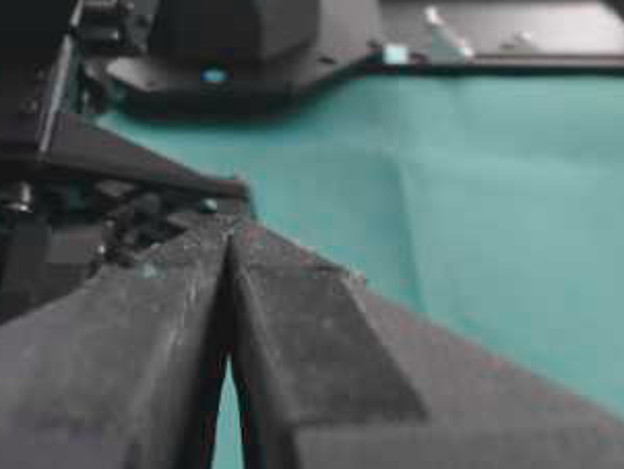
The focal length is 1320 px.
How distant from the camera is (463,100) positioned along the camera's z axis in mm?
690

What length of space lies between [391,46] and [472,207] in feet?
0.48

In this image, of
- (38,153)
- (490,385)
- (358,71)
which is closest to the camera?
(490,385)

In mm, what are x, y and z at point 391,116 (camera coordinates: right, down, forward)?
(40, -60, 672)

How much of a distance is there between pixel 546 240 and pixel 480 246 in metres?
0.03

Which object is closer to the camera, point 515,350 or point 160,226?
point 160,226

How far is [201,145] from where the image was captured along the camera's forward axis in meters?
0.64

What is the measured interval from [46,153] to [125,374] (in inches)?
11.02

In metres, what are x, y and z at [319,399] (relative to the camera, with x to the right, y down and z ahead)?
(0.000, 0.008, 0.068)

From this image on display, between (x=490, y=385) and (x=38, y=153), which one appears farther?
(x=38, y=153)

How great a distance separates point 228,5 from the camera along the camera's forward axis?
660 mm

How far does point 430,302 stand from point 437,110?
15.8 cm

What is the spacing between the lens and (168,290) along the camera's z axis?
0.09m

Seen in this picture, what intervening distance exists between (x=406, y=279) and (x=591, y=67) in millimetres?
225

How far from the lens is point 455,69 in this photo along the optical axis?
2.342 feet

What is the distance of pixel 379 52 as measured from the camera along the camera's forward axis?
0.71 m

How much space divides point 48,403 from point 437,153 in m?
0.59

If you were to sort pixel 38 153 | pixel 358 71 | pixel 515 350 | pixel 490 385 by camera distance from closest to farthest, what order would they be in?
pixel 490 385 → pixel 38 153 → pixel 515 350 → pixel 358 71

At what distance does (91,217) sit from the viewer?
1.167 ft

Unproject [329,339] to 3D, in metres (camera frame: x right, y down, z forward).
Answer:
(0.001, 0.006, 0.079)

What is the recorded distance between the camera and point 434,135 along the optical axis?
0.66m

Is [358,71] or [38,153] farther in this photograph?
[358,71]

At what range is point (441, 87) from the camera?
0.70 metres
